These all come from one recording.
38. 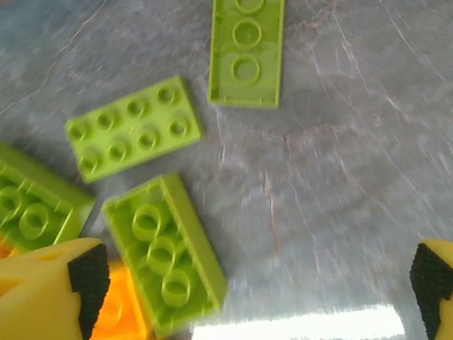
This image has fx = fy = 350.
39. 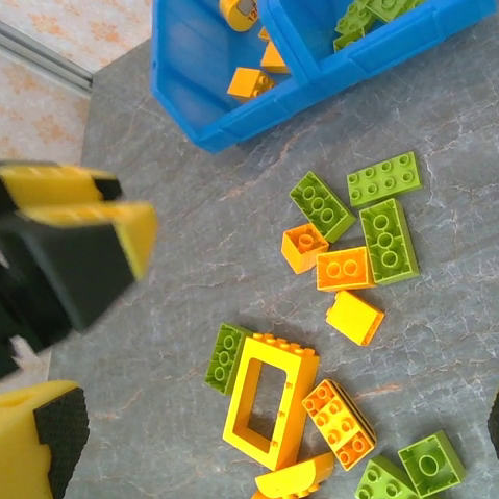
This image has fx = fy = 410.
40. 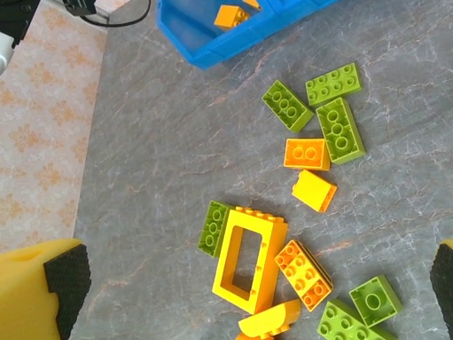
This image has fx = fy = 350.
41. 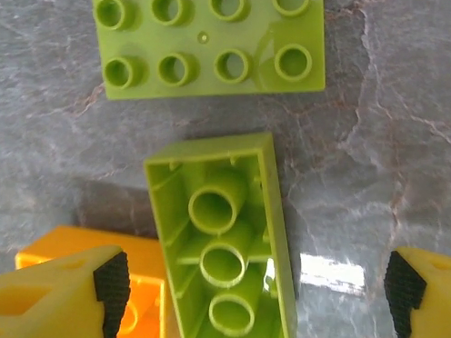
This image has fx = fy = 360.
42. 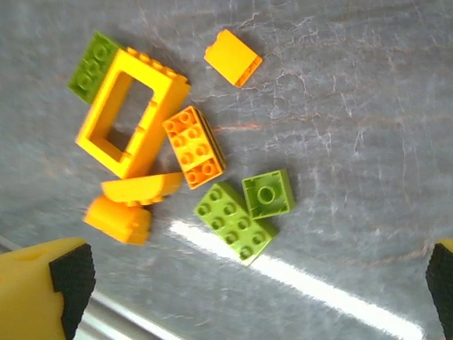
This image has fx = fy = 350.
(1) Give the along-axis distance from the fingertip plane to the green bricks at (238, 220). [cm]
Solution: Roughly 14.1 cm.
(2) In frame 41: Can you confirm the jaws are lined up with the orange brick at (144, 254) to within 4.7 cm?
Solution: yes
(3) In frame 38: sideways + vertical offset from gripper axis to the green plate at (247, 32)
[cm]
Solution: The move is 0.5 cm to the left and 4.1 cm up.
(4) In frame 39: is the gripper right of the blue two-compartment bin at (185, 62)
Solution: yes
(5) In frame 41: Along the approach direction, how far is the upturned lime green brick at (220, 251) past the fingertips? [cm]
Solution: Close to 0.6 cm.
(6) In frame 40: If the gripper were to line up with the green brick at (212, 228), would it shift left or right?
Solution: Going by the photo, left.
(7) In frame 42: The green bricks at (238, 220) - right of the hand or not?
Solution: no
